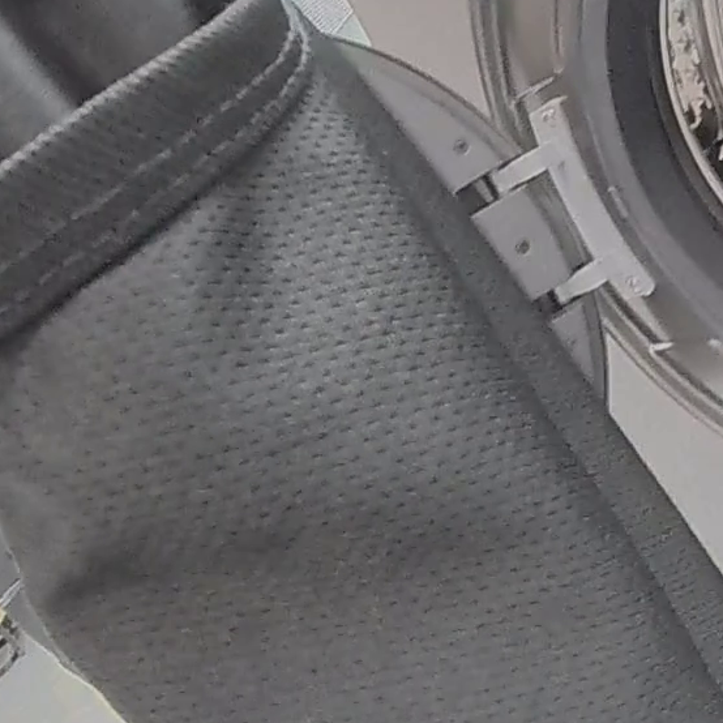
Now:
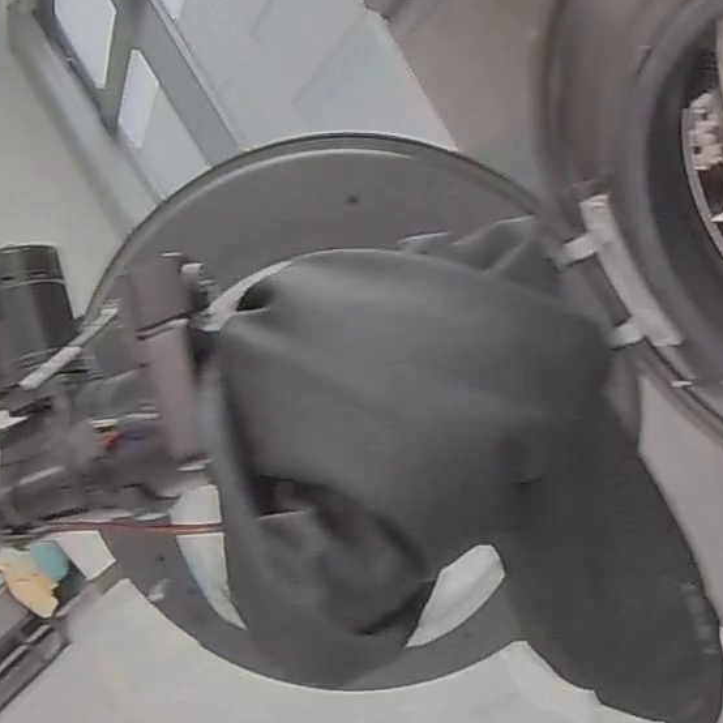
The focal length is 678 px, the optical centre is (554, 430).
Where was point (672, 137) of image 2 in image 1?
[643, 27]
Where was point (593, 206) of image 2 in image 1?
[545, 116]
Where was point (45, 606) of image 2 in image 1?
out of view
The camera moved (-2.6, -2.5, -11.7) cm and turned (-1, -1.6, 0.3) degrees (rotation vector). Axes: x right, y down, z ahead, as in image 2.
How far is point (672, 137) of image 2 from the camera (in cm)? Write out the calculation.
Same point in image 1: (643, 27)
Lens distortion: too large to triangulate
Depth ≈ 44.5 cm
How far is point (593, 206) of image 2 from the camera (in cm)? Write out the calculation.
Same point in image 1: (545, 116)
Lens distortion: too large to triangulate
Depth ≈ 49.6 cm
